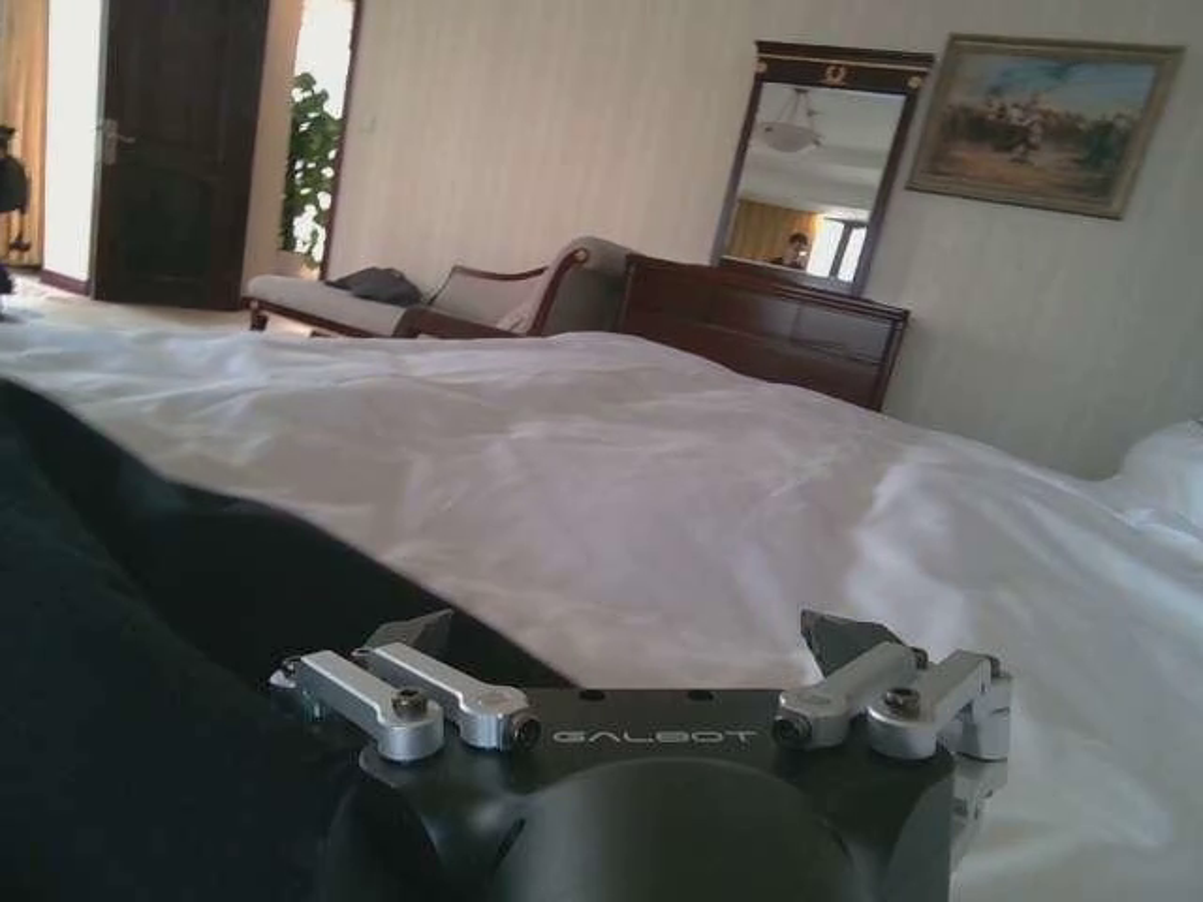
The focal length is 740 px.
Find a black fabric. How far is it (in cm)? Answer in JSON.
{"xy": [386, 286], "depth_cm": 368.2}
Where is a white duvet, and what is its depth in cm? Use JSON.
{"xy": [632, 506], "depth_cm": 47.7}
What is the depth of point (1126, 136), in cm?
274.4
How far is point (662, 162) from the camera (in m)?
3.493
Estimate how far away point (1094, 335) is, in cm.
287.8
